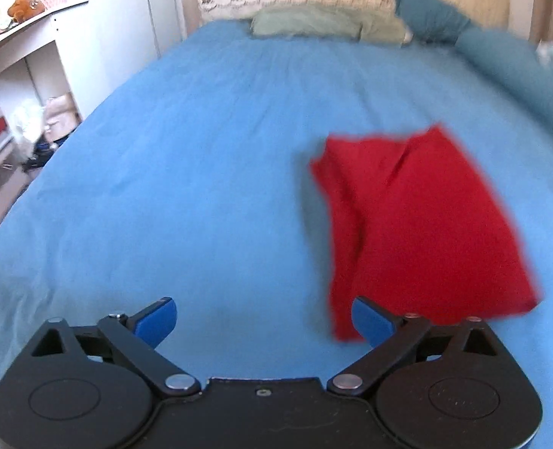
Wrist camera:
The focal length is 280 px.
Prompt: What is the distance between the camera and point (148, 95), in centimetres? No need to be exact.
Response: 50

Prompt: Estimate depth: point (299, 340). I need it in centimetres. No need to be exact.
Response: 19

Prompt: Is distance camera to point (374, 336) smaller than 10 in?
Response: yes

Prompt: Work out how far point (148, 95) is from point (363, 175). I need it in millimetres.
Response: 466

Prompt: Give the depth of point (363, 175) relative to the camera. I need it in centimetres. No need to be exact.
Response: 29

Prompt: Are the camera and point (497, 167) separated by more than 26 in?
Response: no

